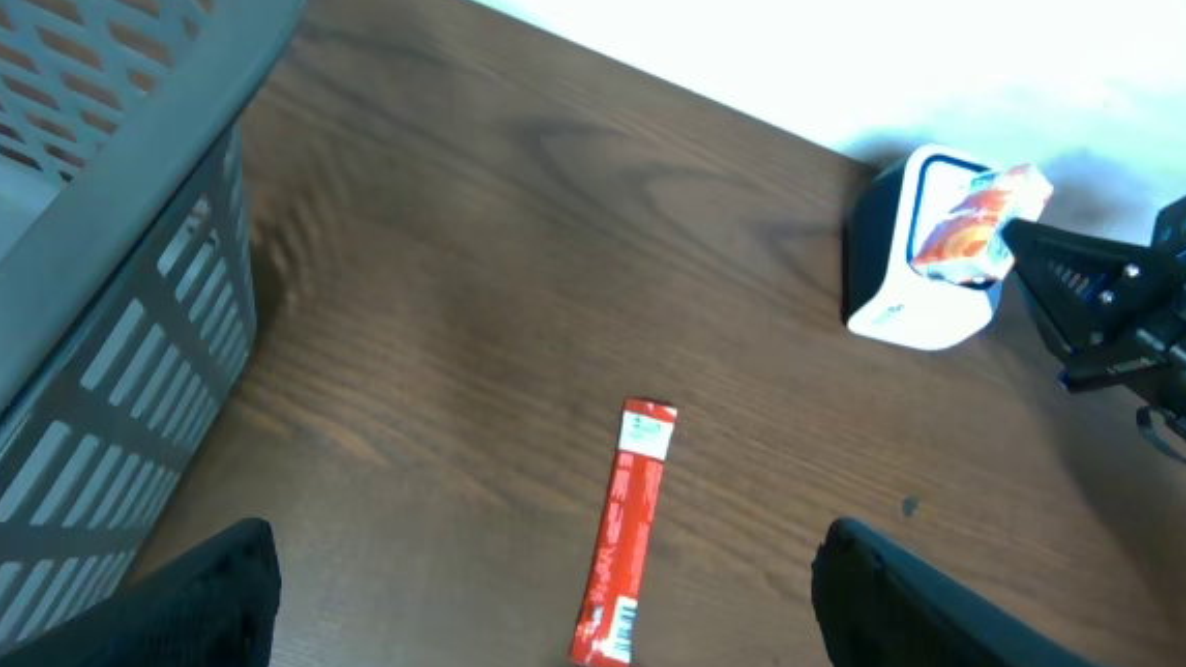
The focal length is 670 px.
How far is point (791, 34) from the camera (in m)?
0.476
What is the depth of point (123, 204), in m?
0.128
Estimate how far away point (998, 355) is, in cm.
52.0
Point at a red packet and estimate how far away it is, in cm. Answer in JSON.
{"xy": [603, 639], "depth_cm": 37.9}
